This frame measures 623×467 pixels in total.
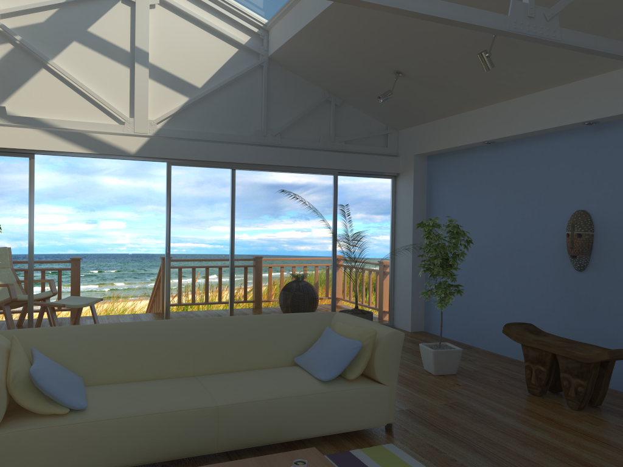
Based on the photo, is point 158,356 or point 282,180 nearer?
point 158,356

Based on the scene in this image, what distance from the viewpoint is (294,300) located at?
254 inches

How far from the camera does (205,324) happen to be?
3630 mm

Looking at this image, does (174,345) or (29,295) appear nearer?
(174,345)

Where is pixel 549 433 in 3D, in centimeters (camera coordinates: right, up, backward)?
(151, -128, -343)

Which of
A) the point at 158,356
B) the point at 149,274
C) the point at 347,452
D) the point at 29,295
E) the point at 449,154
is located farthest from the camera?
the point at 149,274

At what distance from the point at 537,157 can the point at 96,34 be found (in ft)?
15.0

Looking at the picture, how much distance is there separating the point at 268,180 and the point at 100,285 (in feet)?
23.1

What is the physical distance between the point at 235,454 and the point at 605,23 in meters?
3.74

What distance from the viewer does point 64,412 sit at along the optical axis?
2.62m

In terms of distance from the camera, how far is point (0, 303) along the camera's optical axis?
17.2 ft

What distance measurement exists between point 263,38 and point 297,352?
3.96 meters

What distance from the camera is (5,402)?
8.28 feet

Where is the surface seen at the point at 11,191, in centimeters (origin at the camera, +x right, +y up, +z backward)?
(-293, 41, -527)

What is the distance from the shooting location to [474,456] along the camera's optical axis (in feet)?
10.1

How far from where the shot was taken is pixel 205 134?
19.6 feet

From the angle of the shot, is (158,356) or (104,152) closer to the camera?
(158,356)

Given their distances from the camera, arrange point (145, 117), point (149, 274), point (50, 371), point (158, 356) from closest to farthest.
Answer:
point (50, 371)
point (158, 356)
point (145, 117)
point (149, 274)

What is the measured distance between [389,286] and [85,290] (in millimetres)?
7467

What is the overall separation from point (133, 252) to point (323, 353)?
9.47m

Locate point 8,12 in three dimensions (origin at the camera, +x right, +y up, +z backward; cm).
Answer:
(-290, 211, -516)

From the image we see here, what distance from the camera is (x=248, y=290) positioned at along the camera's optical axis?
622 centimetres

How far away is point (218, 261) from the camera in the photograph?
6071 mm
